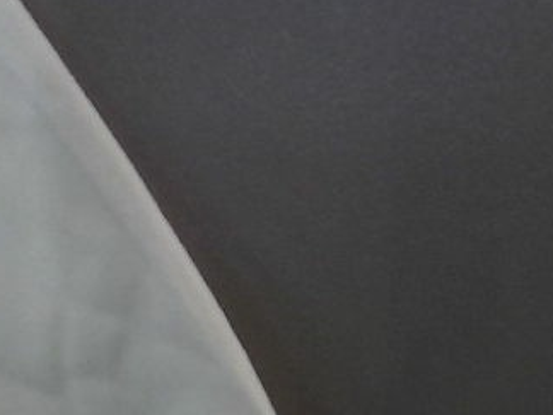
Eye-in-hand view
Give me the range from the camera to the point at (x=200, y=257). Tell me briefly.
Roughly 154 millimeters.
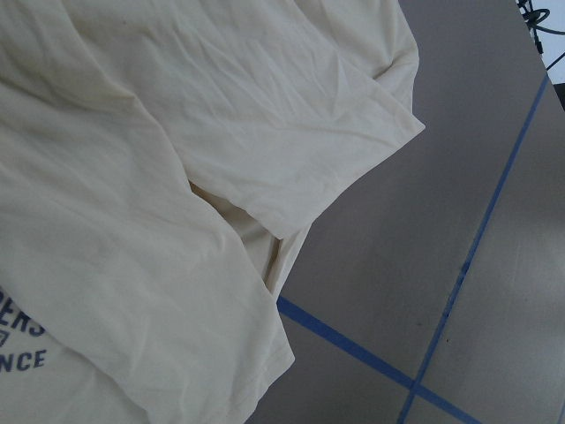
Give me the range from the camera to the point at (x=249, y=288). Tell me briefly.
Roughly 262 millimeters.
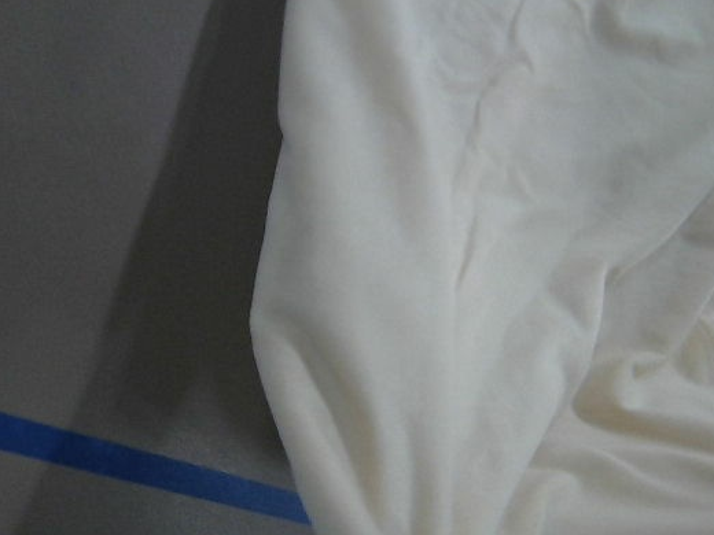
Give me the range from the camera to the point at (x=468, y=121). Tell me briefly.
Roughly 225 millimeters.
